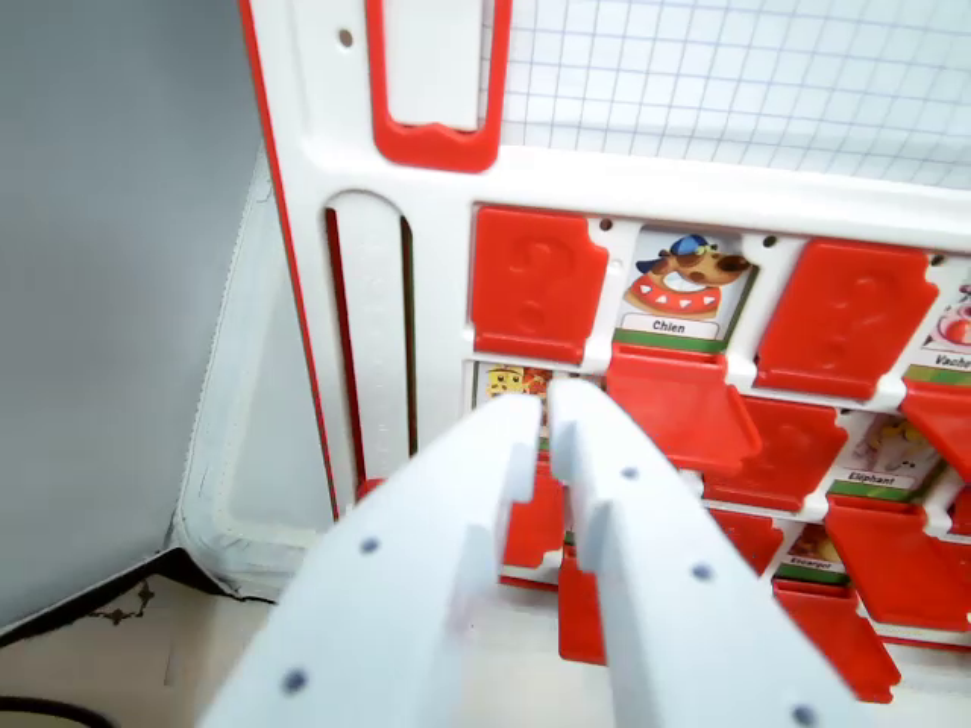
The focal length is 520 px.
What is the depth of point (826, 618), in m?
0.157
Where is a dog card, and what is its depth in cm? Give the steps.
Location: (689, 279)
Edge pixels: (629, 283), (743, 297)
Size in the image = √((743 - 629)² + (297 - 283)²) = 115 px
Real size ≈ 2.5 cm
Distance from the camera = focal length · real size / size in the image = 520 · 2.5 / 115 = 11.3 cm
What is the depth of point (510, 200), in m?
0.102
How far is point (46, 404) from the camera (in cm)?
13.8
